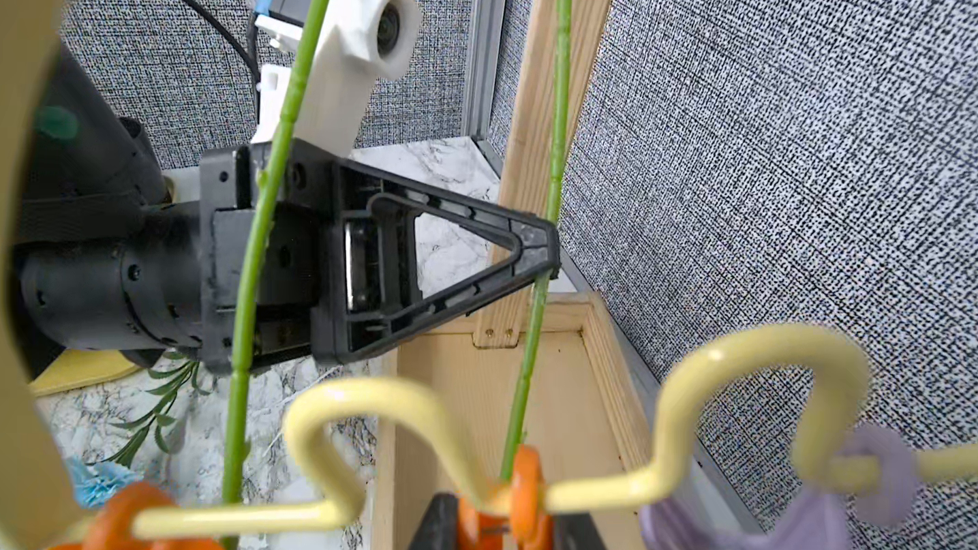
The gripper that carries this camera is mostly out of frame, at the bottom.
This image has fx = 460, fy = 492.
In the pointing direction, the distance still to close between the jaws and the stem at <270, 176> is 2.4 inches.
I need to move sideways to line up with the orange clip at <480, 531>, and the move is 0.2 inches left.
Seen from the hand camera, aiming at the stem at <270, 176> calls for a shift up.
